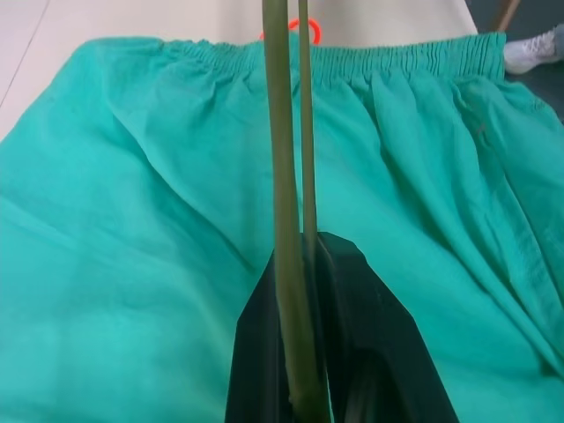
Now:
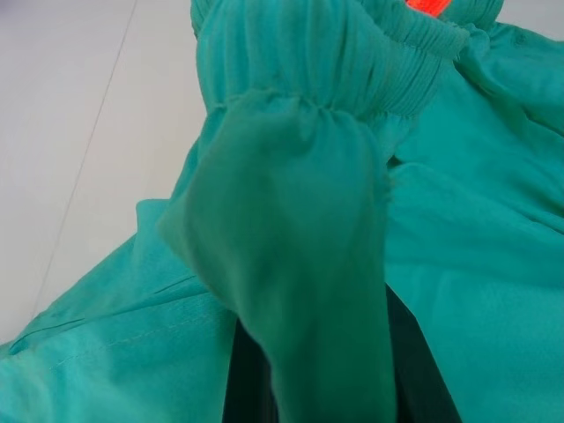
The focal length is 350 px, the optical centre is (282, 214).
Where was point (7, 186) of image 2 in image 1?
out of view
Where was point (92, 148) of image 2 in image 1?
out of view
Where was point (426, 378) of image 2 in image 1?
on the gripper
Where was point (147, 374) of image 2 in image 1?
out of view
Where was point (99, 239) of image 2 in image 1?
out of view
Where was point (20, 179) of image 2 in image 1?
out of view
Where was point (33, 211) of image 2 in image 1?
out of view
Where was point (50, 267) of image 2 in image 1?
out of view
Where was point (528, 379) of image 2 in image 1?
out of view
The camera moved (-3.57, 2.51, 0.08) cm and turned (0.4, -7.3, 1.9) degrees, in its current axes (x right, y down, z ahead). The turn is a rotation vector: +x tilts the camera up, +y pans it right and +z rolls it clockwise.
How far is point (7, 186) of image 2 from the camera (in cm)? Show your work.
Match in image 1: out of view, so can't triangulate
Depth by eye ≈ 27.6 cm
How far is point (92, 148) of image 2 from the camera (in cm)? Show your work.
Match in image 1: out of view, so can't triangulate
Depth by eye ≈ 27.3 cm
